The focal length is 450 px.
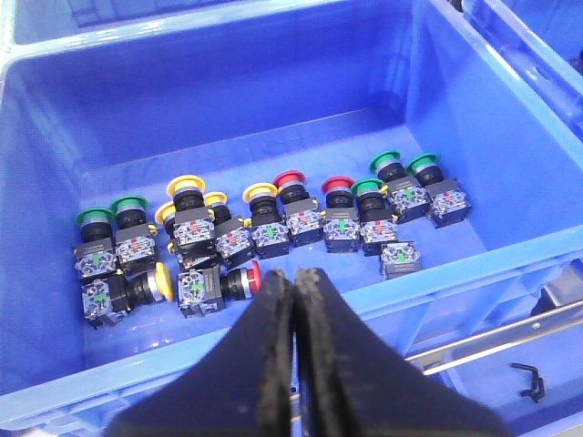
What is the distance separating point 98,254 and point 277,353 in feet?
1.296

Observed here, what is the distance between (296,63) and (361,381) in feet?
1.515

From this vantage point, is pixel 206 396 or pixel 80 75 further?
pixel 80 75

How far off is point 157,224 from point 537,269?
13.94 inches

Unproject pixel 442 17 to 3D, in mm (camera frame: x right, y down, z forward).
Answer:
(144, -175, 434)

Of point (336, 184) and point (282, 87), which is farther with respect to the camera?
point (282, 87)

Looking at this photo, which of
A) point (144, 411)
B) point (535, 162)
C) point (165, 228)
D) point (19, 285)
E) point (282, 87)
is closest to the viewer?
point (144, 411)

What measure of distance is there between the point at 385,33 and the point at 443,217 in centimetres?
21.2

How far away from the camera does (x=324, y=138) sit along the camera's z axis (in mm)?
553

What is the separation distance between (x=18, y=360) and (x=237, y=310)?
0.181 meters

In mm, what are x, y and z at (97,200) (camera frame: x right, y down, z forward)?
(-214, 1, 498)

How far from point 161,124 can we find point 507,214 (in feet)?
1.198

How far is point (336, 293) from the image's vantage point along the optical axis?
0.097 m

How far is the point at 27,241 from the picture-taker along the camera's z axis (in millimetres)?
350

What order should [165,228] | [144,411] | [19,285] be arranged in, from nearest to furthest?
[144,411], [19,285], [165,228]

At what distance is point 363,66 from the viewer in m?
0.525

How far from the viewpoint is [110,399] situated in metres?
0.255

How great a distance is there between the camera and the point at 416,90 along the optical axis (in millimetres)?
517

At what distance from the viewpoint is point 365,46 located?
504 mm

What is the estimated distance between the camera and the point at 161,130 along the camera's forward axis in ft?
1.666

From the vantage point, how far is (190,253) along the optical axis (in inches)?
16.42

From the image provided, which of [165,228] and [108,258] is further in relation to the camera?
[165,228]

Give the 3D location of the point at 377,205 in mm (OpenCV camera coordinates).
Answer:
(87, 6, 458)
